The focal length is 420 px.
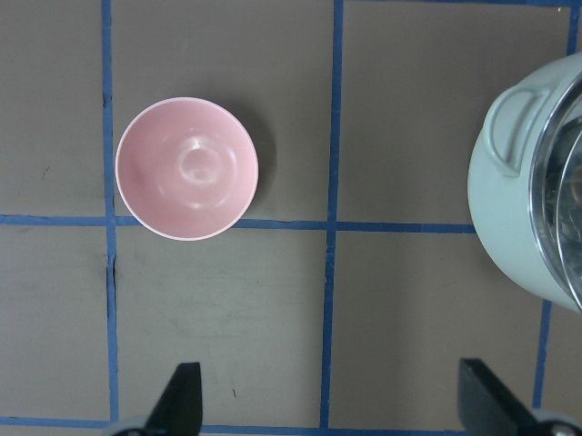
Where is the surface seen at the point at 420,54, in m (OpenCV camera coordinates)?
(0.129, -0.166, 0.430)

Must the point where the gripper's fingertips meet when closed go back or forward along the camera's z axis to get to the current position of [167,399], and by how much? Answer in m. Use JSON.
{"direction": "back", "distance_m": 0.041}

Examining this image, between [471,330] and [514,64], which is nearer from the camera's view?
[514,64]

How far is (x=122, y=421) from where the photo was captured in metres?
0.476

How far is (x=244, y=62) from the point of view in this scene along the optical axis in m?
0.432

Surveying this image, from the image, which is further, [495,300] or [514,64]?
[495,300]

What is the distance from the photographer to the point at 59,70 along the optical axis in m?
0.435

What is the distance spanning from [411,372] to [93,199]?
0.396 m

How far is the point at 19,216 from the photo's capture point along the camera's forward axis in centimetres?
45.2

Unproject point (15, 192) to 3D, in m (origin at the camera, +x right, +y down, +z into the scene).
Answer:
(-0.300, -0.027, 0.449)

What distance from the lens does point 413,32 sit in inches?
16.85

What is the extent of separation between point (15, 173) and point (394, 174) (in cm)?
40.2

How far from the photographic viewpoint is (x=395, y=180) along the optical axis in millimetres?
445

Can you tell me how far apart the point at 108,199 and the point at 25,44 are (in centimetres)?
18.0

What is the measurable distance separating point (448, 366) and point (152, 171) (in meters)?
0.383

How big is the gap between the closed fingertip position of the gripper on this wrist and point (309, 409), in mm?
351

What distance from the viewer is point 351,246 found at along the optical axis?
0.453 m

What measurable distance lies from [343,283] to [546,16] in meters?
0.345

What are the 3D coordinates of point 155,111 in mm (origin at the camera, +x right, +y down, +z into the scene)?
(-129, -98, 389)

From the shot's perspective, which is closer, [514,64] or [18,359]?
[514,64]

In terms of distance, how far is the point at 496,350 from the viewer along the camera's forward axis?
0.464m

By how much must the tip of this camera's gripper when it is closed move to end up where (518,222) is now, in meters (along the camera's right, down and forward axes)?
(0.171, -0.054, 0.182)

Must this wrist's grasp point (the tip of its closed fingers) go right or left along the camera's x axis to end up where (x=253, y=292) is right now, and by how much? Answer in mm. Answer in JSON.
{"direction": "left", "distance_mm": 57}

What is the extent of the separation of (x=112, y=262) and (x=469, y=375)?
1.346 ft

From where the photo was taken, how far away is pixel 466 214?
0.449 metres
